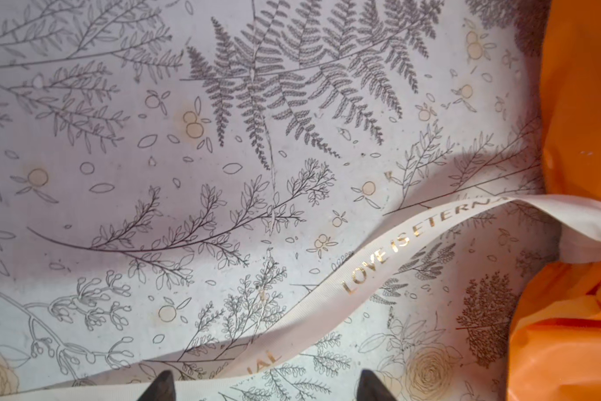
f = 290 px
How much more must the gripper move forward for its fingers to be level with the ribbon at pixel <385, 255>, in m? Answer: 0.092m
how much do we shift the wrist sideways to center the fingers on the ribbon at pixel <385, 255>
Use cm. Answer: Right: 7.5cm
